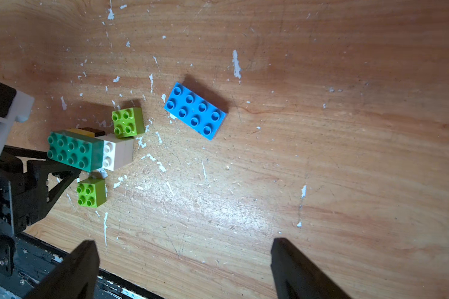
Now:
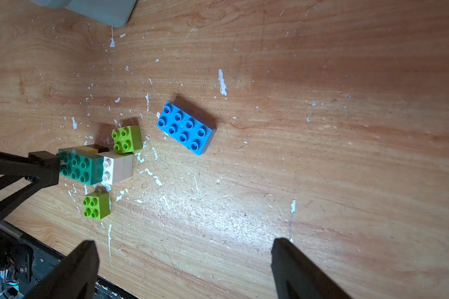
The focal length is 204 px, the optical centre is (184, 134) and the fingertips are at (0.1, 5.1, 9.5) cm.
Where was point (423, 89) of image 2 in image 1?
[438, 79]
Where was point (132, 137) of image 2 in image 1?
[135, 120]
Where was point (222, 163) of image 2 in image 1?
[232, 148]
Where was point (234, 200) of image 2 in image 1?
[244, 185]
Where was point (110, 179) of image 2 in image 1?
[111, 165]
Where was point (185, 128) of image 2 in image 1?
[196, 112]
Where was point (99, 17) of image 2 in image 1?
out of view
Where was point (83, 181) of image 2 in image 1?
[83, 166]
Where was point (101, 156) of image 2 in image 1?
[101, 140]
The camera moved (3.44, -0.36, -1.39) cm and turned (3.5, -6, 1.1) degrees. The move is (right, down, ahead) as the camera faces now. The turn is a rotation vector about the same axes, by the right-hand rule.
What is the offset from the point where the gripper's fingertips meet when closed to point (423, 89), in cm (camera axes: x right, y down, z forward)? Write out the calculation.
Match in image 1: (438, 79)
Lens distortion: small
Corrected for the turn = (438, 79) rotated by (-3.5, 6, -1.1) degrees = (494, 79)
Disparity in x = 494 − 423 = 71 px
Pixels from centre = 494 − 184 = 310 px
Depth = (focal length × move right − pixels from centre × move ahead) ÷ disparity = (204 × 3.44 − 310 × (-1.39)) ÷ 71 = (701.76 − (-430.9)) ÷ 71 = 1132.66 ÷ 71 = 16.0 cm
Right of the camera ≈ 18.9 cm
Down from the camera ≈ -3.3 cm
From the fingertips = (right, down, depth) − fingertips = (18.9, -3.3, 16.0) − (0.1, 5.1, 9.5) = (18.8, -8.4, 6.5) cm
Between the fingers? no
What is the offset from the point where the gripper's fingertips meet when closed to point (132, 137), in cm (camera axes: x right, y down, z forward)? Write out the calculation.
Match in image 1: (135, 120)
Lens distortion: small
Corrected for the turn = (135, 120) rotated by (-3.5, 6, -1.1) degrees = (157, 133)
Disparity in x = 157 − 132 = 25 px
Pixels from centre = 157 − 184 = -27 px
Depth = (focal length × move right − pixels from centre × move ahead) ÷ disparity = (204 × 3.44 − (-27) × (-1.39)) ÷ 25 = (701.76 − 37.53) ÷ 25 = 664.23 ÷ 25 = 26.6 cm
Right of the camera = (x − centre x) × depth ÷ focal length = (132 − 184) × 26.6 ÷ 204 = -6.8 cm
Down from the camera = (y − centre y) × depth ÷ focal length = (137 − 134) × 26.6 ÷ 204 = 0.4 cm
From the fingertips = (right, down, depth) − fingertips = (-6.8, 0.4, 26.6) − (0.1, 5.1, 9.5) = (-6.9, -4.7, 17.1) cm
Between the fingers? no
